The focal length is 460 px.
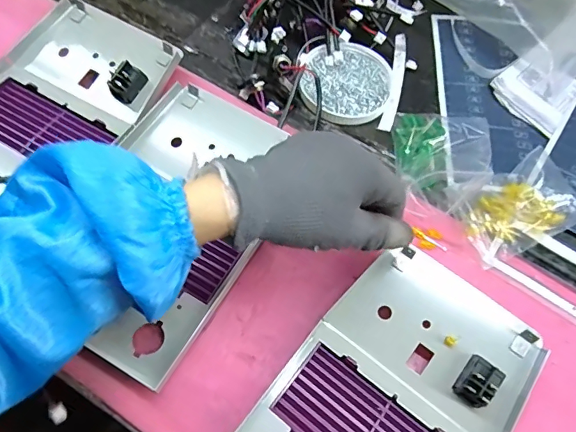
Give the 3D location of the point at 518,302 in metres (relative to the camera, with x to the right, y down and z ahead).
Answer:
(0.193, 0.072, 0.385)

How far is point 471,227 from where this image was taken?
40.6cm

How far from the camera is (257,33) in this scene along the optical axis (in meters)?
0.489

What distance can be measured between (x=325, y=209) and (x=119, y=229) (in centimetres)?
11.9

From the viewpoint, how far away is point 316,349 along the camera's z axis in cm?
34.5

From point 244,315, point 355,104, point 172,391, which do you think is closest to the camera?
point 172,391

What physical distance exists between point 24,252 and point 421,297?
27.0 cm

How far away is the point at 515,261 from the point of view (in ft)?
1.316

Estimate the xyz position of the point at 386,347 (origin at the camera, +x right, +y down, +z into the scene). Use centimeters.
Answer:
(7.5, 10.0, 35.1)

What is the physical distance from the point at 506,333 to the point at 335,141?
196mm

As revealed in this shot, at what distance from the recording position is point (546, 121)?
47.9 cm

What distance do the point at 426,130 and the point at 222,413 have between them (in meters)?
0.321

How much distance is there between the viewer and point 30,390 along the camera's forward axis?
28.9 centimetres

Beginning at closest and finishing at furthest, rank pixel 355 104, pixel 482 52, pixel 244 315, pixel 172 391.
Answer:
pixel 172 391 → pixel 244 315 → pixel 355 104 → pixel 482 52

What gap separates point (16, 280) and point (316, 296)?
0.709 feet

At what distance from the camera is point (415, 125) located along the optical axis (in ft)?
1.524

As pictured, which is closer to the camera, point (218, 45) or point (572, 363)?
point (572, 363)

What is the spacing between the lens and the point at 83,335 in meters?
0.276

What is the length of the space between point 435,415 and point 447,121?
0.933 feet

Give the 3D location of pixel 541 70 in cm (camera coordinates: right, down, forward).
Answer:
(27.7, -15.9, 50.3)

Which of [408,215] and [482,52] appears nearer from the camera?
[408,215]

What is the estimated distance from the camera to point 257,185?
270 mm

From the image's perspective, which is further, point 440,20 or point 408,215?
point 440,20
